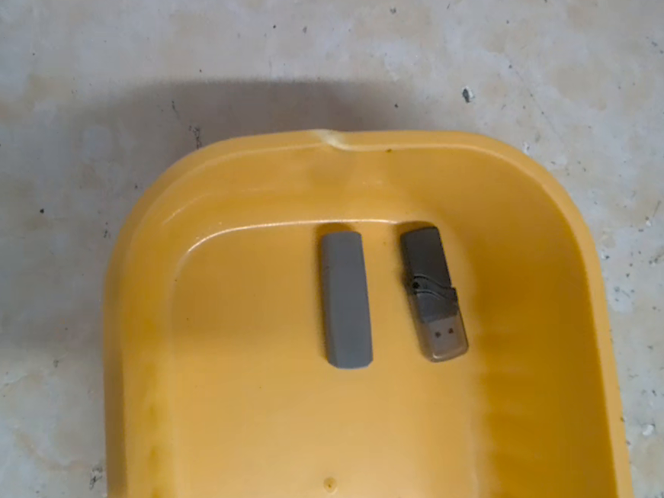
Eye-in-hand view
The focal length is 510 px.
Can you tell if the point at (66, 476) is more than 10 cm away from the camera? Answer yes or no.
Yes.

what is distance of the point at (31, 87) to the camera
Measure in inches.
8.2 in.

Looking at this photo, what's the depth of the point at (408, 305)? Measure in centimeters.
23.8 cm.

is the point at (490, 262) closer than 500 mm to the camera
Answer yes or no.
Yes.

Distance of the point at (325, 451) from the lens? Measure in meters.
0.221 m.

